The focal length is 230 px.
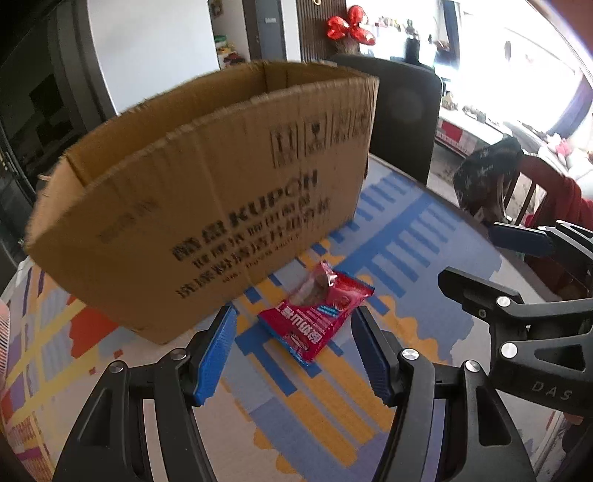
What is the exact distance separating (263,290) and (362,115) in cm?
16.0

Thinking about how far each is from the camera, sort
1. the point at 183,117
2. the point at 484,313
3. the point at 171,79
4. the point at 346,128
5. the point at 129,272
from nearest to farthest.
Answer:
the point at 484,313, the point at 129,272, the point at 346,128, the point at 183,117, the point at 171,79

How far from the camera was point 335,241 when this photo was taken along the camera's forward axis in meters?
0.222

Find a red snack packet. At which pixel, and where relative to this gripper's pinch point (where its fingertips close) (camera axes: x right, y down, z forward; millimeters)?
(314, 314), offset (16, 11, 34)

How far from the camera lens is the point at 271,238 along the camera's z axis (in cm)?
16.4

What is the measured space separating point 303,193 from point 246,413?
6.52 inches

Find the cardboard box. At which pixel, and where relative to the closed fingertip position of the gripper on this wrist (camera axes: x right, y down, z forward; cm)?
(208, 193), offset (-4.1, -6.3, -2.8)

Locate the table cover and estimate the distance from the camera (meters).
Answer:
(408, 237), 0.218 meters

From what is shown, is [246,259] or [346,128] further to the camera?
[246,259]

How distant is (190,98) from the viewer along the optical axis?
0.166 metres

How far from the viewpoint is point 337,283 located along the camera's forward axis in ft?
0.586

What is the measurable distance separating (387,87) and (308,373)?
2.231 ft

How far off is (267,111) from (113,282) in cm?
11.7

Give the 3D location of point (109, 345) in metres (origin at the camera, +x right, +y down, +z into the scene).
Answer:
(-0.193, 0.097, 0.166)

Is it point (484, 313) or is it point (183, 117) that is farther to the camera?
point (183, 117)

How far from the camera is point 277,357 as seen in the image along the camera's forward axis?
0.531 ft

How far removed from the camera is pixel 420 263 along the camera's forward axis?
19.9 centimetres

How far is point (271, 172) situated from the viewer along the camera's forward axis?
4.69 inches

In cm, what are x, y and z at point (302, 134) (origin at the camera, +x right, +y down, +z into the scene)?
(0.5, -6.4, 11.3)

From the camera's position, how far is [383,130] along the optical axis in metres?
0.548
